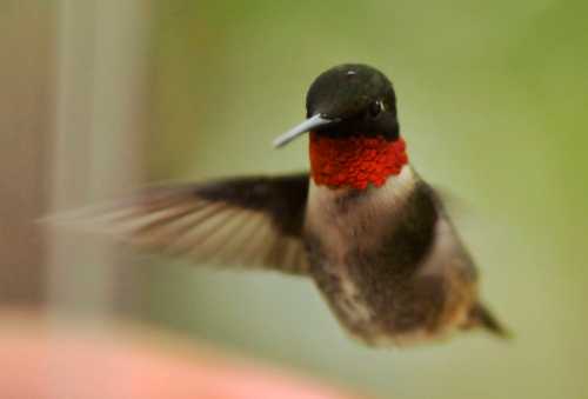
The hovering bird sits 18.5 centimetres from the camera.
